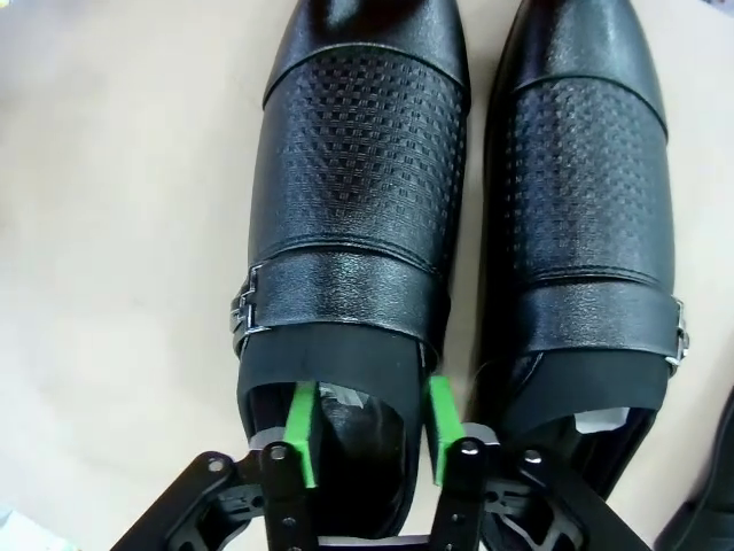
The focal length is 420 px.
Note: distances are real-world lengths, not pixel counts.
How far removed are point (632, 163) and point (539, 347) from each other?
0.244 feet

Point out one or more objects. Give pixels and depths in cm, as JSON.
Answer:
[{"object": "shoes", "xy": [357, 172], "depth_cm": 12.7}]

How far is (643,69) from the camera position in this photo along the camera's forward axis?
0.407ft

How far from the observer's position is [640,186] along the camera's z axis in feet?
0.40

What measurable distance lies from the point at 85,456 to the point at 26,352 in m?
0.10

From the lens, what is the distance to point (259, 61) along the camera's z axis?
176 millimetres

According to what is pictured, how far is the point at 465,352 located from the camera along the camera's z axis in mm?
212

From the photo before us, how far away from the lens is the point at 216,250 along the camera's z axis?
0.21m

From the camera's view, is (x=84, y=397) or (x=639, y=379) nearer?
(x=639, y=379)

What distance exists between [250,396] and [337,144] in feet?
0.28

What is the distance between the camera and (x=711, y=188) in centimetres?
16.7

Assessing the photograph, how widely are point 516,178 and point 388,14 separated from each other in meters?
0.08

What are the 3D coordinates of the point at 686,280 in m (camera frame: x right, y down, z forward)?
(0.180, -0.002, 0.185)

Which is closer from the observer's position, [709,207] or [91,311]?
[709,207]

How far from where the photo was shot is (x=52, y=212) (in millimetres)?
214

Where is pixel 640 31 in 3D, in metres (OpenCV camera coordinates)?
(0.116, -0.107, 0.125)

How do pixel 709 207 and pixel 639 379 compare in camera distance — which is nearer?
pixel 639 379

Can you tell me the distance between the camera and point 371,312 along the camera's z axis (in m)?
0.12
